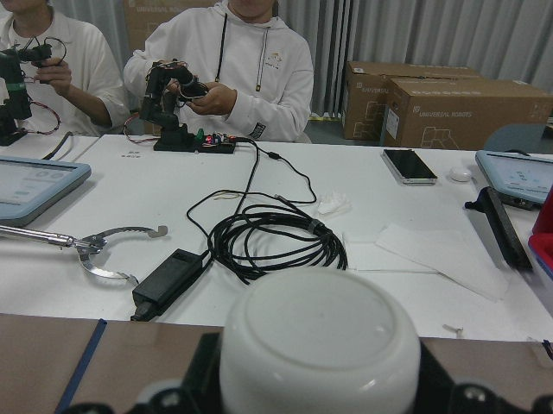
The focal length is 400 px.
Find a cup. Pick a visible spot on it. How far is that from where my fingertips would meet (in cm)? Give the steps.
Where the fingertips would meet: pixel (307, 351), depth: about 16.0 cm
Cup: pixel (317, 341), depth: about 10.7 cm
Ahead = object depth - fingertip depth = 10.7 - 16.0 = -5.3 cm
Right of the fingertips: about -0.1 cm
Down from the fingertips: about -2.2 cm
Distance = sqrt(ahead^2 + right^2 + down^2) = sqrt((-5.3)^2 + (-0.1)^2 + (-2.2)^2) = 5.7 cm
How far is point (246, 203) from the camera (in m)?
0.800
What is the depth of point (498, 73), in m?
3.092
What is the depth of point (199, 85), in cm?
109.1
